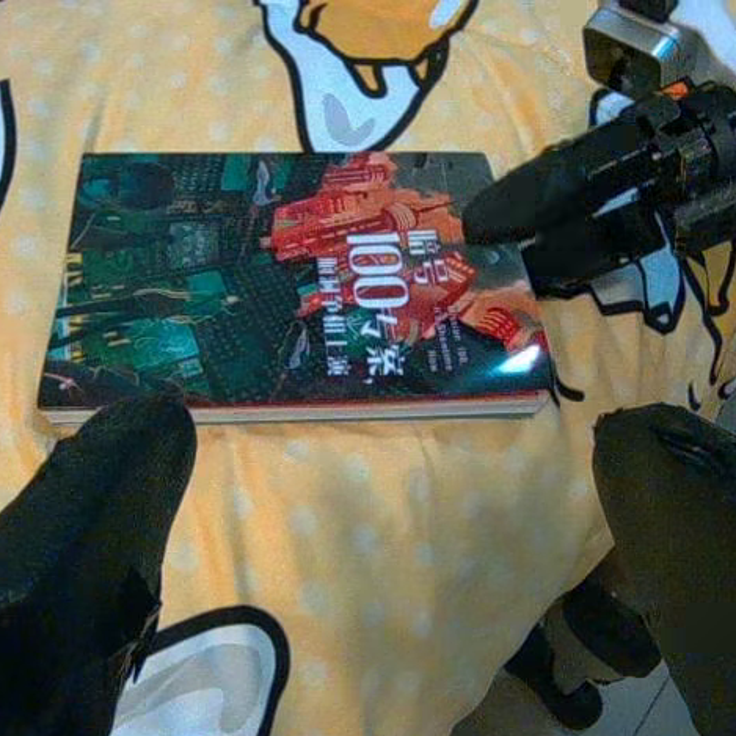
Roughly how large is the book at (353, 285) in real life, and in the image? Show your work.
Physical span ≈ 20.2 cm
Opposite edges: (62, 288), (530, 284)
Apparent span = √((530 − 62)² + (288 − 284)²) = 468 px
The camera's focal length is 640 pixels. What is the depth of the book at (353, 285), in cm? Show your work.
Depth = focal length × physical span / apparent span = 640 × 20.2 / 468 = 27.6 cm
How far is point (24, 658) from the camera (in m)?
0.060
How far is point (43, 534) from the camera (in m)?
0.065
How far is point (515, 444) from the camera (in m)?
0.277
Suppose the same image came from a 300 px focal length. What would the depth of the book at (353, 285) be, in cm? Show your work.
Depth = focal length × physical span / apparent span = 300 × 20.2 / 468 = 12.9 cm
